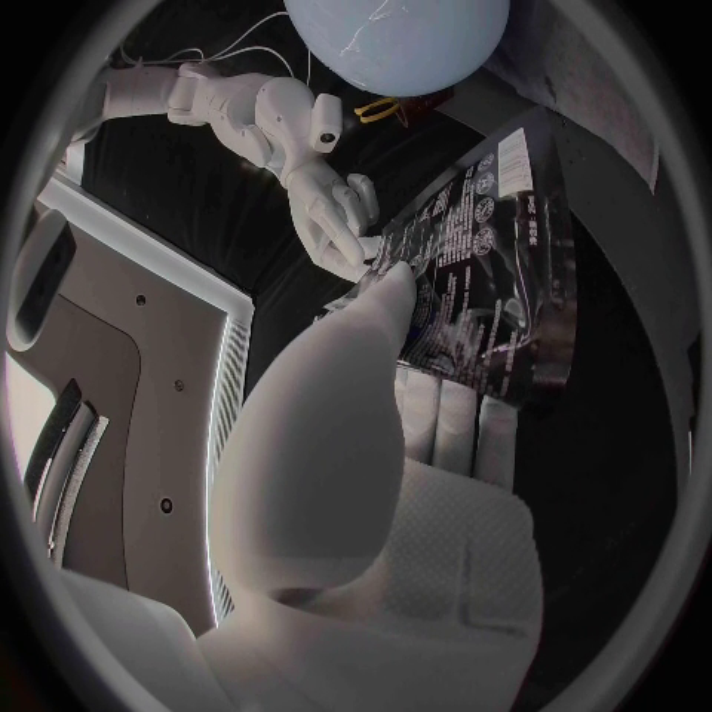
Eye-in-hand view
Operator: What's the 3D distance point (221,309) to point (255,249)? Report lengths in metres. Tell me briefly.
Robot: I'd say 0.428 m.
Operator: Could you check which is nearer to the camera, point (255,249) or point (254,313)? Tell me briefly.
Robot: Looks like point (255,249).
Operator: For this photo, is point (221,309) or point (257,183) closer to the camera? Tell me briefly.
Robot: Going with point (257,183).
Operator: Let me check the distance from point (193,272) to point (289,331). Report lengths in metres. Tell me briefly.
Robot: About 0.896 m, straight-line.
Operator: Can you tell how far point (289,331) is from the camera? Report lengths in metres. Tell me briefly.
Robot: Depth: 1.047 m.
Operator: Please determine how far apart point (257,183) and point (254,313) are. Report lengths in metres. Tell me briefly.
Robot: Straight line: 0.806 m.
